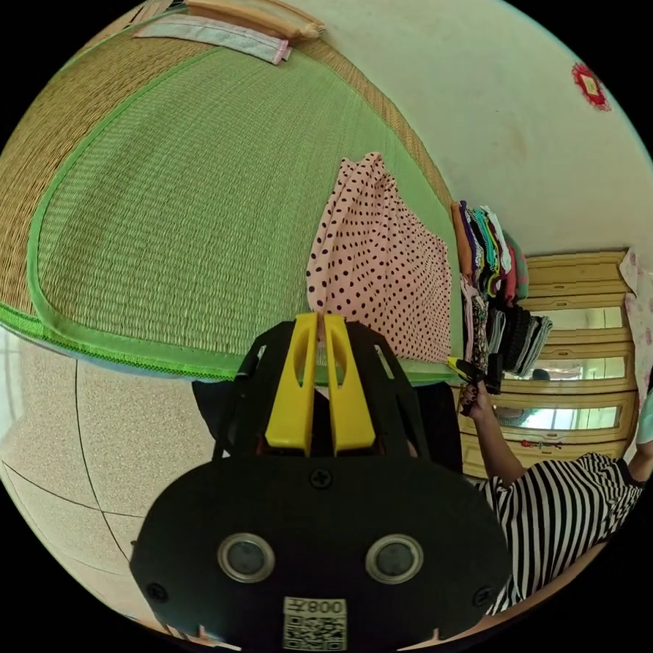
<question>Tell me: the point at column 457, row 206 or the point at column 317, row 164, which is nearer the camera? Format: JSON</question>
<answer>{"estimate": "point at column 317, row 164"}</answer>
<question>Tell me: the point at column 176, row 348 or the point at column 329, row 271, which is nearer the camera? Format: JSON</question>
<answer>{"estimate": "point at column 176, row 348"}</answer>
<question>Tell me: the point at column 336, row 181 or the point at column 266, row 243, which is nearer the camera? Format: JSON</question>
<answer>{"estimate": "point at column 266, row 243"}</answer>
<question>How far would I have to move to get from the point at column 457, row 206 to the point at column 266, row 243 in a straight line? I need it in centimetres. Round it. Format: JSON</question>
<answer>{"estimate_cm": 159}</answer>
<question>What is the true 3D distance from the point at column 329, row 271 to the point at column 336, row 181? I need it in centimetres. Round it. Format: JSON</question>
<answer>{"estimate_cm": 24}</answer>
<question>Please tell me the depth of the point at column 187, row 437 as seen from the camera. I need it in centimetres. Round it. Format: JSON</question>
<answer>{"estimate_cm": 83}</answer>
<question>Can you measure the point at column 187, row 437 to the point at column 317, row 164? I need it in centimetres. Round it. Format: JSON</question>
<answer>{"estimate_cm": 125}</answer>
